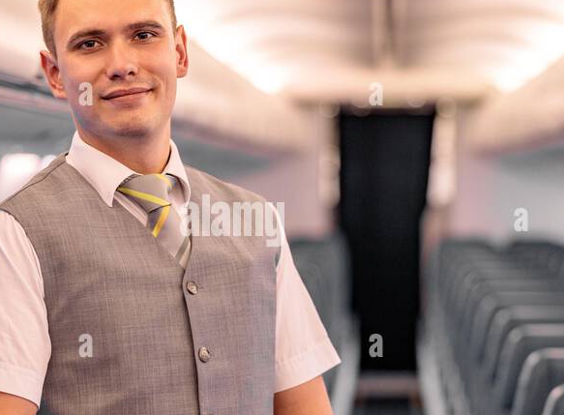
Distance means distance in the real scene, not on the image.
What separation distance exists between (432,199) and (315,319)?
1703 cm

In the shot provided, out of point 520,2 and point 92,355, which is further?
point 520,2

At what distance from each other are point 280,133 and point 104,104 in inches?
509

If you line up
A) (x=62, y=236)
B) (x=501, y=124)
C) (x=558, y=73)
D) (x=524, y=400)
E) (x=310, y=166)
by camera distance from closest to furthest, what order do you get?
(x=62, y=236)
(x=524, y=400)
(x=558, y=73)
(x=501, y=124)
(x=310, y=166)

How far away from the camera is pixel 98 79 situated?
208cm

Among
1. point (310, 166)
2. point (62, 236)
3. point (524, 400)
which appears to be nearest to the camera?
point (62, 236)

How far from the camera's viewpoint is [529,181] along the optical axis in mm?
20409

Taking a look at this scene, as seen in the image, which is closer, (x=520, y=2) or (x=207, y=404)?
(x=207, y=404)

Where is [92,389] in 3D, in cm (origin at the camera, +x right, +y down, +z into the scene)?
(-31, 29, 206)

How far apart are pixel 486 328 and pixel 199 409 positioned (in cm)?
544

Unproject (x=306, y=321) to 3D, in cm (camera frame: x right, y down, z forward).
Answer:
(4, 21, 237)

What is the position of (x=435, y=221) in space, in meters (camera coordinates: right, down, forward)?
(2.45, 0.22, 20.62)

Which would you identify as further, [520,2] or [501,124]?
[501,124]

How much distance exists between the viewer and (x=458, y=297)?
32.8ft

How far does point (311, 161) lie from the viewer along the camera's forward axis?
19568mm

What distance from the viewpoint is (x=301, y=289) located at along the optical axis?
94.1 inches

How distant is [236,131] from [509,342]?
555cm

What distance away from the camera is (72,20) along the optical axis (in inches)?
82.9

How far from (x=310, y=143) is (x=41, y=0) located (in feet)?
54.5

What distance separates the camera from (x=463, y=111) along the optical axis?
65.6 feet

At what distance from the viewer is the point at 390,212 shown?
17.9 m

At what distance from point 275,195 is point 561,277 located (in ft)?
26.7

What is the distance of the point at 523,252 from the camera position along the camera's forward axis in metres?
15.4
